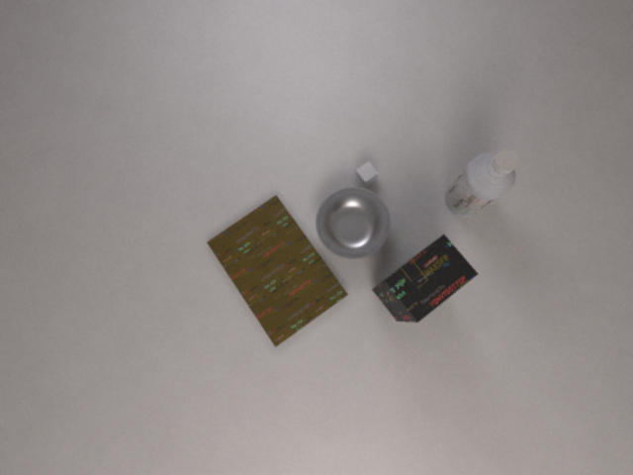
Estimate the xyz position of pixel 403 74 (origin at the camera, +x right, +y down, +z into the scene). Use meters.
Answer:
(0.166, -0.312, 0.733)

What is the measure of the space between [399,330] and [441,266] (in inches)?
7.34

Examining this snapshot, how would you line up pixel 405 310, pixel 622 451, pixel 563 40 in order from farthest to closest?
pixel 563 40, pixel 622 451, pixel 405 310

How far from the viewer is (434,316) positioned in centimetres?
63.9

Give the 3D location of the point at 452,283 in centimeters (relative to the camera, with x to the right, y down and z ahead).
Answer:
(17.3, 5.9, 48.8)

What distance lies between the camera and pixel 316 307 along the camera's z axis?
0.64 metres

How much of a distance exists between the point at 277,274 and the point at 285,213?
0.11 metres

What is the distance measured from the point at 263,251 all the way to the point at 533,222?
47.2 centimetres

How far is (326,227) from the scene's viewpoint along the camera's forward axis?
666 mm

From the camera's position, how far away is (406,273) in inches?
19.41

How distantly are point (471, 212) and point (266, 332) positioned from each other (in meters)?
0.39

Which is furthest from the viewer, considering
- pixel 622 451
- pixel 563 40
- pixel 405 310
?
pixel 563 40

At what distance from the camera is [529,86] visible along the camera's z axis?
0.72 meters

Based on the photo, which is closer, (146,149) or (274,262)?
(274,262)

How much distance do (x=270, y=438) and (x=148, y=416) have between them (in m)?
0.20

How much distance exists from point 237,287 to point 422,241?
32.8 cm

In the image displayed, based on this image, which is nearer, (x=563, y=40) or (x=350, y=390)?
(x=350, y=390)

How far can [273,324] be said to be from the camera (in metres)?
0.64

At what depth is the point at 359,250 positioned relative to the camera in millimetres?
653

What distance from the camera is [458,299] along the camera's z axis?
0.64 m

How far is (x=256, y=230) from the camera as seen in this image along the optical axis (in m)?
0.67

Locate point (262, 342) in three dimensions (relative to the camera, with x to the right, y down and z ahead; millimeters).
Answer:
(-90, 176, 641)
